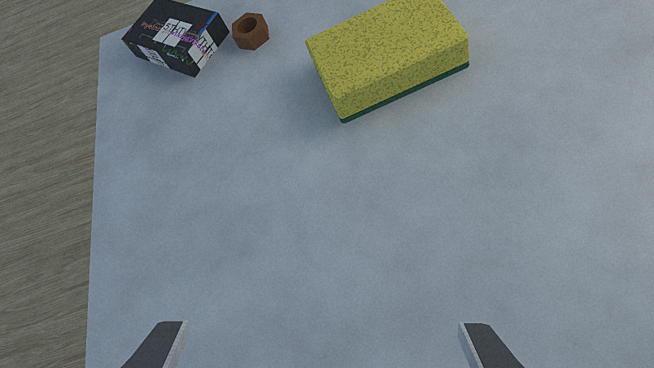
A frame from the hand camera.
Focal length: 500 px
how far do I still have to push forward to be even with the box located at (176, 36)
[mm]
Close to 399 mm.
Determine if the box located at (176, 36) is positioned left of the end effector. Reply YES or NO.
YES.
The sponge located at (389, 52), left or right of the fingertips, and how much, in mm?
Estimate: 52 mm right.
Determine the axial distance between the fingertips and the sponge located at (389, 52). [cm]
Roughly 29.8 cm ahead of the tips.
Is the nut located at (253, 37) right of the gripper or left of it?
Left, as far as I can tell.
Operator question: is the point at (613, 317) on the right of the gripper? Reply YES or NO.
YES.
